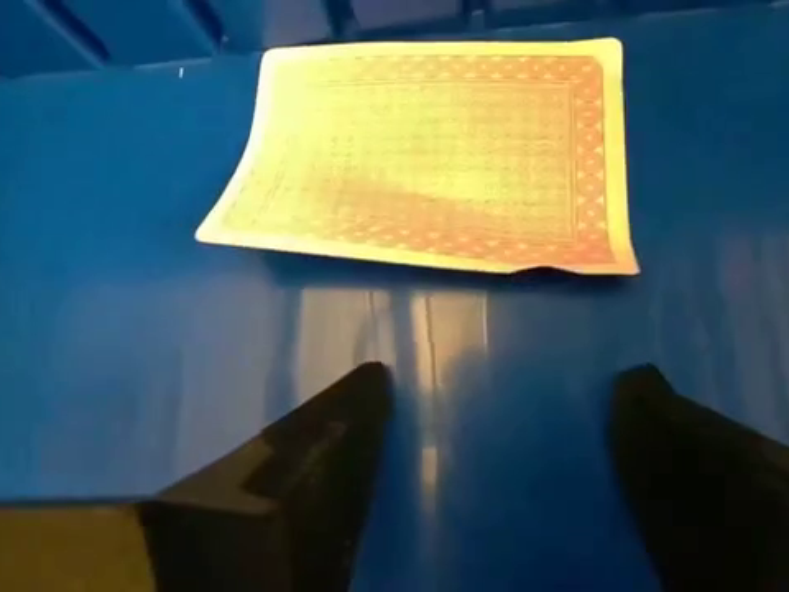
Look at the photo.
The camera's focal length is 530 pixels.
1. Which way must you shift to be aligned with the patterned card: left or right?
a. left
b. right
a.
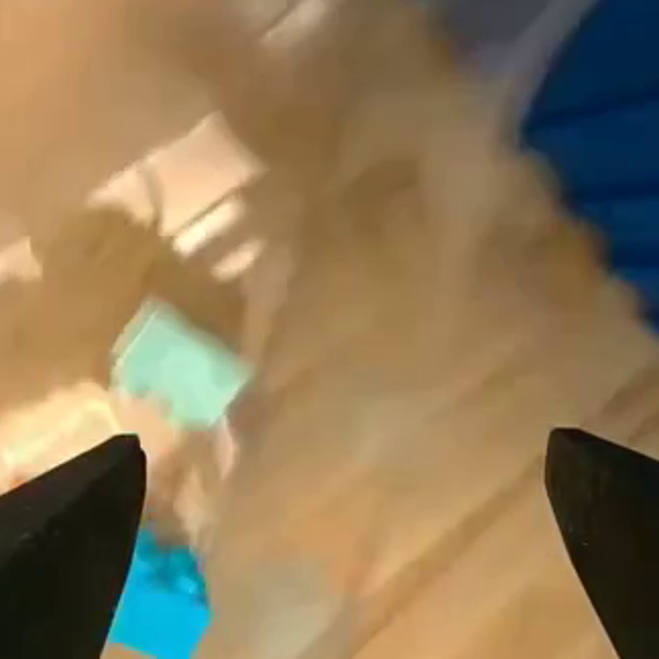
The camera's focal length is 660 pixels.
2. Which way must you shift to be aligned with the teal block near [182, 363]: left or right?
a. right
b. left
b.
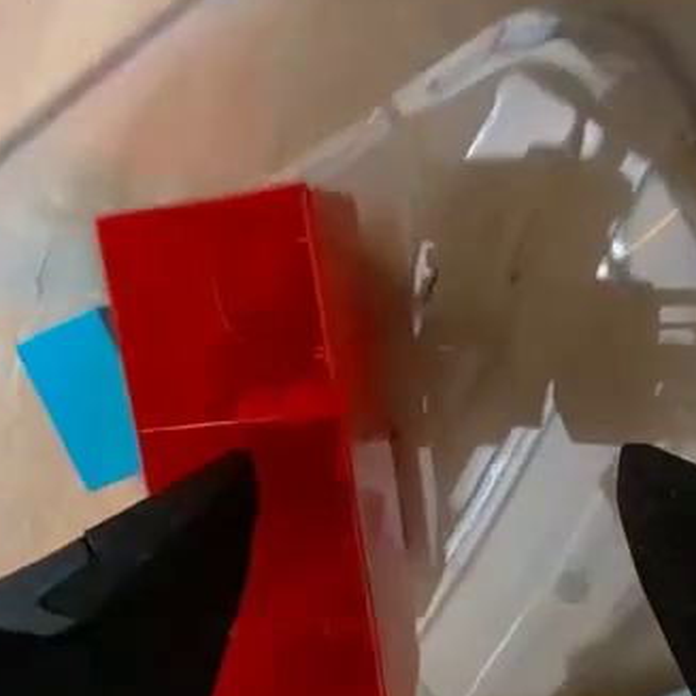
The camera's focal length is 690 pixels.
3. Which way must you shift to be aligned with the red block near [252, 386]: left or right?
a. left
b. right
a.
